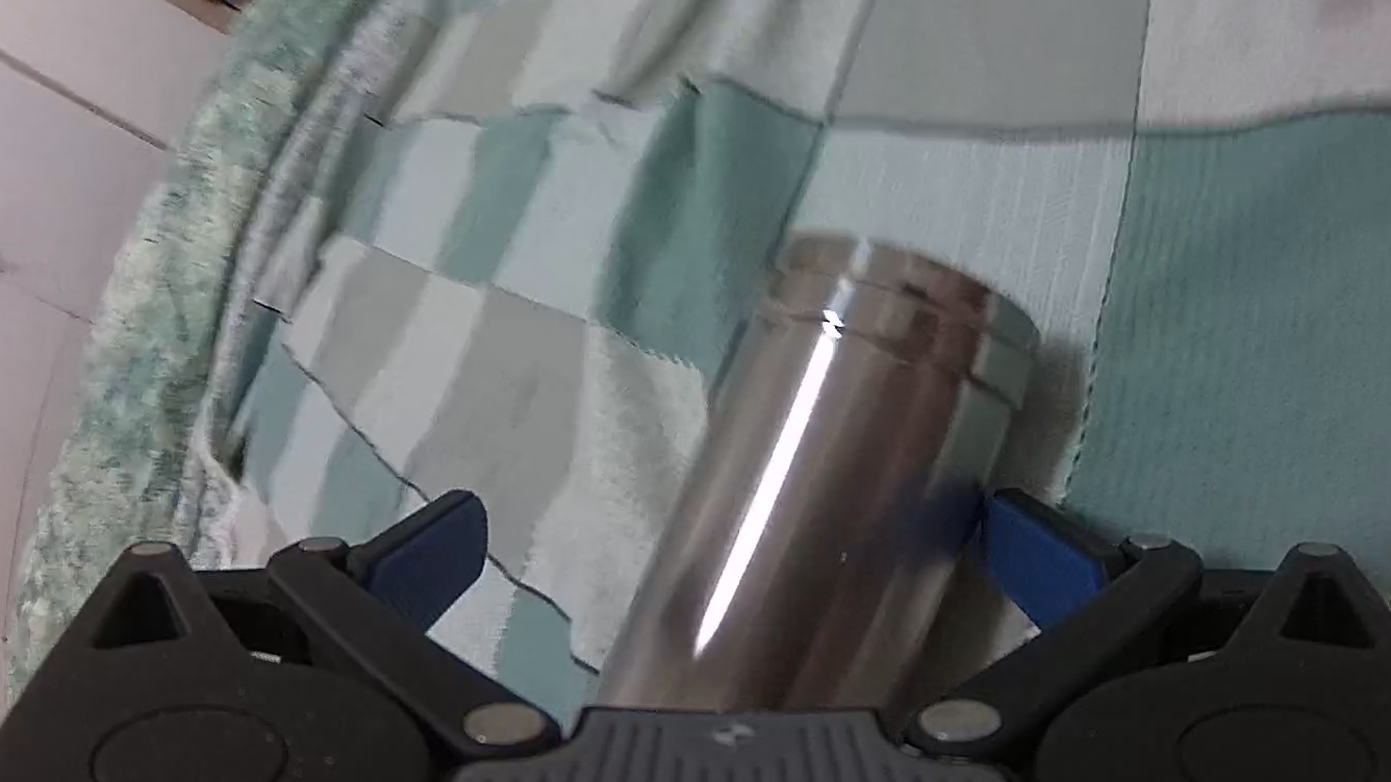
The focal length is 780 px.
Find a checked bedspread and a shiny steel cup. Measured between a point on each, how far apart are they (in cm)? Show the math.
Checked bedspread: at (1313, 288), depth ≈ 12.0 cm
Shiny steel cup: at (824, 476), depth ≈ 11.6 cm
Offset in the image plane ≈ 10.2 cm
Depth offset = 12.0 - 11.6 = 0.4 cm
Distance = √(offset in the image plane² + depth offset²) = √(10.2² + 0.4²) = 10.2 cm
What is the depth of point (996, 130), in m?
0.188
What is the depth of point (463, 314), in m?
0.346
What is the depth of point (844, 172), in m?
0.218
